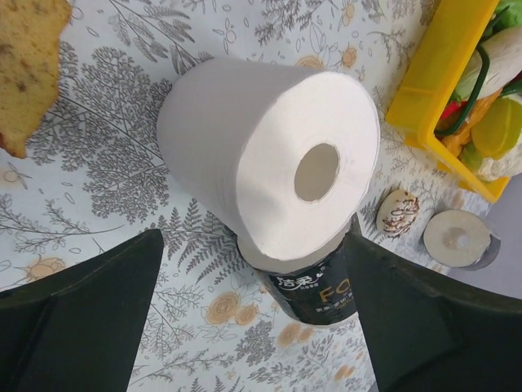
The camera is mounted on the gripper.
[INFO] the plain white paper towel roll @ (272, 144) approach depth from fingertips: 3.4 centimeters
[INFO] left/right shift for the bread slice @ (31, 24): 9.9 centimeters left
[INFO] left/right shift for the plain white paper towel roll @ (272, 144): 1.0 centimeters right
[INFO] TCP approach offset of the bread slice @ (31, 24): 6.9 centimeters
